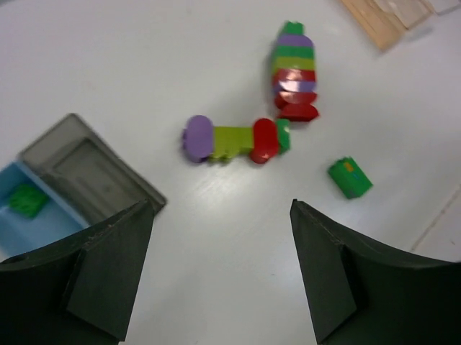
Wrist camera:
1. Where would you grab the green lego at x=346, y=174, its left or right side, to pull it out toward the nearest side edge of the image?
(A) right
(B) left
A
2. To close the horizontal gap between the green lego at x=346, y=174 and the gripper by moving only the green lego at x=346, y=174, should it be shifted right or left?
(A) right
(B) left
B
